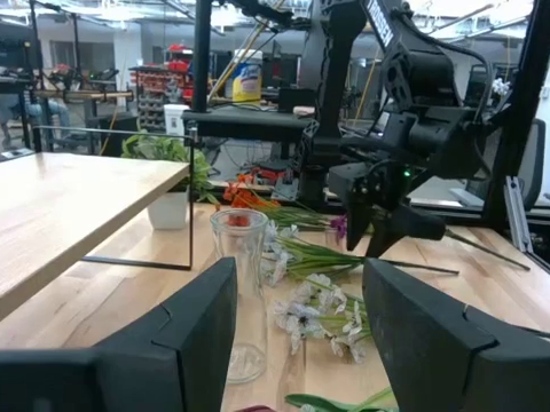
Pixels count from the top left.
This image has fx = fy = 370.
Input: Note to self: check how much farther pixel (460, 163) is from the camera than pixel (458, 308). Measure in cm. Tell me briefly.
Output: With pixel (458, 308) set to zero depth, pixel (460, 163) sits at 32.7 cm.
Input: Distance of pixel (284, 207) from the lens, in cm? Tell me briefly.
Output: The depth of pixel (284, 207) is 71.3 cm.
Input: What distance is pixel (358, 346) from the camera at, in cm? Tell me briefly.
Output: From where the picture was taken, pixel (358, 346) is about 38.1 cm away.
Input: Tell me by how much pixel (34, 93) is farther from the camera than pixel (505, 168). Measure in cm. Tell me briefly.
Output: How much farther pixel (34, 93) is than pixel (505, 168) from the camera: 247.0 cm.
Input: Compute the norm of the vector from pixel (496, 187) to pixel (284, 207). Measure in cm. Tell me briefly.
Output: The distance separating pixel (496, 187) and pixel (284, 207) is roughly 40.6 cm.
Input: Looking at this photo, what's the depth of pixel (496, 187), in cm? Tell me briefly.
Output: The camera sees pixel (496, 187) at a depth of 71.2 cm.
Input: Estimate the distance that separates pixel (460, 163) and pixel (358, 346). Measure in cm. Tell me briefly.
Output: Between pixel (460, 163) and pixel (358, 346), the distance is 22.2 cm.
